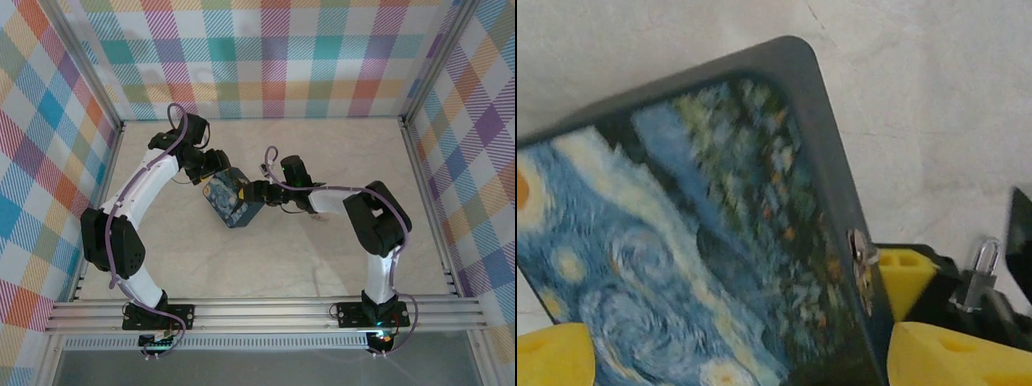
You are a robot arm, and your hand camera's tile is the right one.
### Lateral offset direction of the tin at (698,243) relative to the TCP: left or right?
left

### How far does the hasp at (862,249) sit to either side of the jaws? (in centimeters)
right 4.8

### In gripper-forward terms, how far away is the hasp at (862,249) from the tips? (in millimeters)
79

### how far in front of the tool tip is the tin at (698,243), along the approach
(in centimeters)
5.9

